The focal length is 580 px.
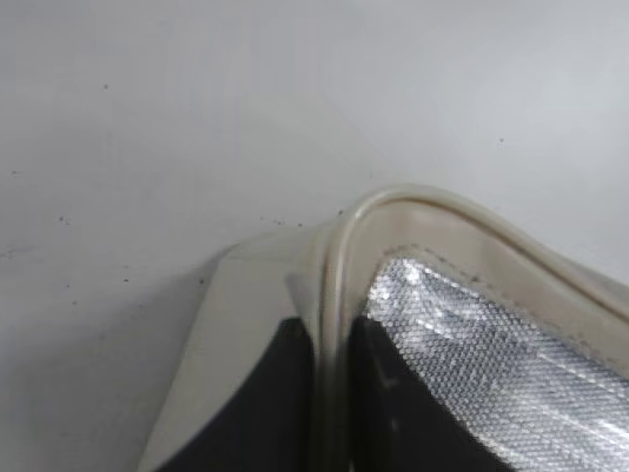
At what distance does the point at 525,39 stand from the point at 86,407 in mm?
263

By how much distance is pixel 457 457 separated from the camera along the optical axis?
7.3cm

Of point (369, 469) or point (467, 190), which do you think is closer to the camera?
point (369, 469)

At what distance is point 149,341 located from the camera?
9.31 inches

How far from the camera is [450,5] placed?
0.279m

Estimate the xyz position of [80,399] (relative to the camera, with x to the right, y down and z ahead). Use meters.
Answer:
(-0.090, 0.063, 0.229)

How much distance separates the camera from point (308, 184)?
25.7 centimetres

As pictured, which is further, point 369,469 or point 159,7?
point 159,7

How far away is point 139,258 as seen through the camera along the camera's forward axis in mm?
237

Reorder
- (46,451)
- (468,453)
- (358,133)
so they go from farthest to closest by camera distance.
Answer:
1. (358,133)
2. (46,451)
3. (468,453)

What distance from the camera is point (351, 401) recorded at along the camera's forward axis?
4.23 inches

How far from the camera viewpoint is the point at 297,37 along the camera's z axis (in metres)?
0.259

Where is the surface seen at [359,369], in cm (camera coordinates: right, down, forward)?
(0.8, 2.2, 9.9)

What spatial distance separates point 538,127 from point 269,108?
13.7cm

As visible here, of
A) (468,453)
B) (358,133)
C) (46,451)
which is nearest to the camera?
(468,453)

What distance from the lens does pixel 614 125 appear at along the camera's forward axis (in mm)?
300

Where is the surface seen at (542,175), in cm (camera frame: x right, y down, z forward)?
(11.3, -3.0, 28.8)

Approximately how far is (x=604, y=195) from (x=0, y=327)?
0.282 m

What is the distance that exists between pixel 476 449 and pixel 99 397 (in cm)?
19.0

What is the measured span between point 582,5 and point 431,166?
0.125 m

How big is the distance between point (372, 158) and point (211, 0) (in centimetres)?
10.0

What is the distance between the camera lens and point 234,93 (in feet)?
0.821
